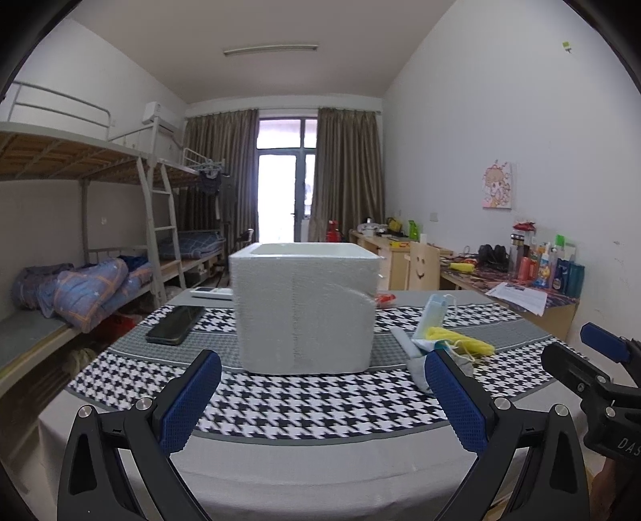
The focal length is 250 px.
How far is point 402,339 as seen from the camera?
40.8 centimetres

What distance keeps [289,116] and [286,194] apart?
4.555 feet

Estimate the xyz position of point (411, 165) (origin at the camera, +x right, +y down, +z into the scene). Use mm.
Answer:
(1059, -1354, 2590)

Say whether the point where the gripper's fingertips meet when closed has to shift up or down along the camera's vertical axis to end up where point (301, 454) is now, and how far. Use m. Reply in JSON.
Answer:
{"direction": "down", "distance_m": 0.132}

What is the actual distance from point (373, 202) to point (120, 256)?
3.46 m

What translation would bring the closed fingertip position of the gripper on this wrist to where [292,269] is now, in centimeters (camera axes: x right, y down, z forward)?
(-3.4, -4.5, 15.0)

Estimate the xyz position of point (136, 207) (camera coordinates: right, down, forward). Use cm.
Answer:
(-247.4, -95.7, 249.4)

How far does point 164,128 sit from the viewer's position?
268.5cm

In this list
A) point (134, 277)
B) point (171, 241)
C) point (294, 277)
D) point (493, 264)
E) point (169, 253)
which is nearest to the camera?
point (294, 277)

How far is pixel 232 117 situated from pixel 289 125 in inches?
38.40

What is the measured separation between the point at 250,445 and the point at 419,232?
267.5 centimetres

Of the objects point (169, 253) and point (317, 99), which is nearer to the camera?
point (169, 253)

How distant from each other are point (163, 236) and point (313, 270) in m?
3.89

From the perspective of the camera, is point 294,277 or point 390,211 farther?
point 390,211

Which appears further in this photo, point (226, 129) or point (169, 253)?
point (226, 129)

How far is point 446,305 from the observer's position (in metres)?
0.39

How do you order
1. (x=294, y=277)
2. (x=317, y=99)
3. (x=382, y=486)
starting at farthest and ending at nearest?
(x=317, y=99), (x=294, y=277), (x=382, y=486)

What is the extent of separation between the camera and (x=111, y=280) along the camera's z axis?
1.08 m

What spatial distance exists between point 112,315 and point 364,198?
362.0 cm

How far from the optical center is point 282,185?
379.7 centimetres

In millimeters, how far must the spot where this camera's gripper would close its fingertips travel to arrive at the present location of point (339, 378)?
215

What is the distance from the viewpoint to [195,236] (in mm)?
3262

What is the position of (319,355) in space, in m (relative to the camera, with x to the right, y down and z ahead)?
(-0.003, 0.099, 0.311)

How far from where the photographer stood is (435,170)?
203.1cm

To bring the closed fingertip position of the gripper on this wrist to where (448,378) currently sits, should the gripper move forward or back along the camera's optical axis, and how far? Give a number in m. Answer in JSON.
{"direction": "back", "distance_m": 0.046}

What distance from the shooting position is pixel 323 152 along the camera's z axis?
11.570 feet

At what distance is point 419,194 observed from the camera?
247.0cm
